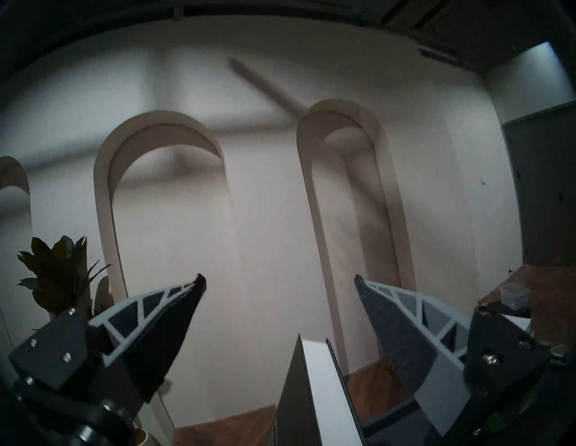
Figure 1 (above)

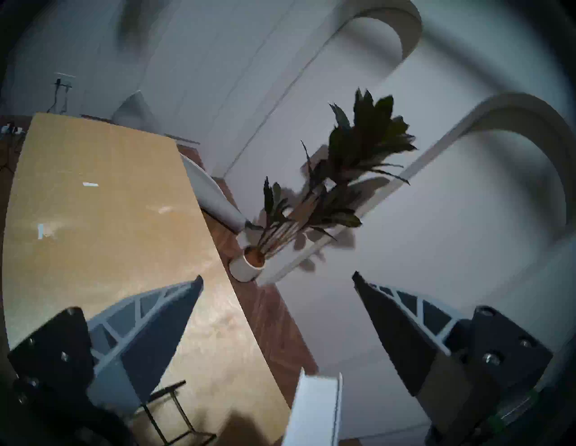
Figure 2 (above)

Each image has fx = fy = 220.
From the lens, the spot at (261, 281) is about 1.77 m away.
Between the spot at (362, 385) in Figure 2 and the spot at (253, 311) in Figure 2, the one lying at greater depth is the spot at (253, 311) in Figure 2.
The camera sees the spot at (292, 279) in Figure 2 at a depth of 1.82 m.
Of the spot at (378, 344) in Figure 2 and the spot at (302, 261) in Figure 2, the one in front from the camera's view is the spot at (378, 344) in Figure 2.
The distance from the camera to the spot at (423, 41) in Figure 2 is 1.01 m.
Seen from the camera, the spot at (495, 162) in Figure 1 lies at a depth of 2.41 m.
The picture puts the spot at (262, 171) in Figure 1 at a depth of 1.40 m.
